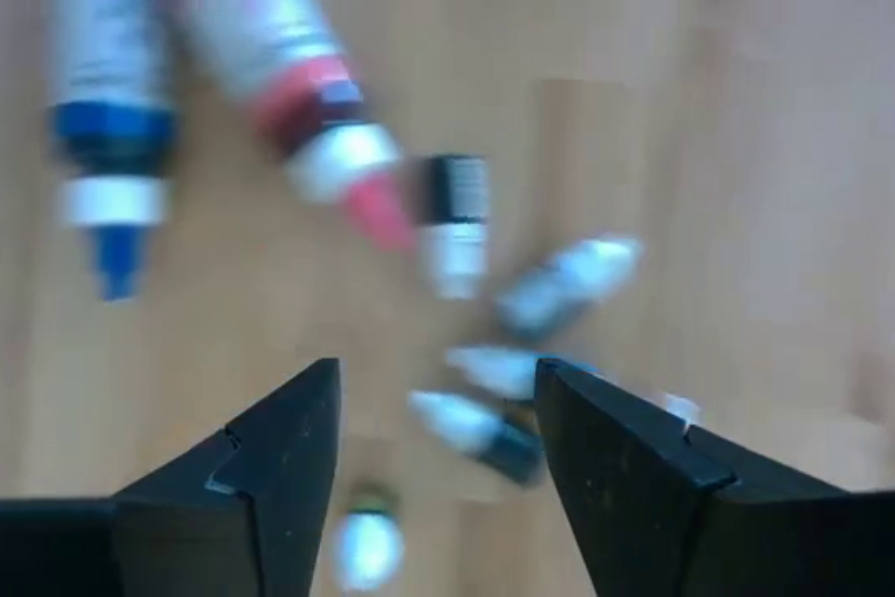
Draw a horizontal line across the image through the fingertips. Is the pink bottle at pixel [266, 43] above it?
yes
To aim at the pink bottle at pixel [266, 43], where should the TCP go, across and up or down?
left 49 mm, up 70 mm
